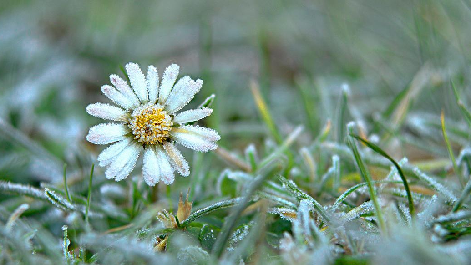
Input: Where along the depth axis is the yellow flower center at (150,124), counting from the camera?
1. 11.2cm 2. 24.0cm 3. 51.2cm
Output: 1
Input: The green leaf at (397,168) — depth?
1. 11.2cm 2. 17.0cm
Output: 1
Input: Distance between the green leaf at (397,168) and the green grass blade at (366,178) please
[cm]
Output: 0.6cm
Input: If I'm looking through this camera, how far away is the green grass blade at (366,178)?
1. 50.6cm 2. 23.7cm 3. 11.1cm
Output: 3
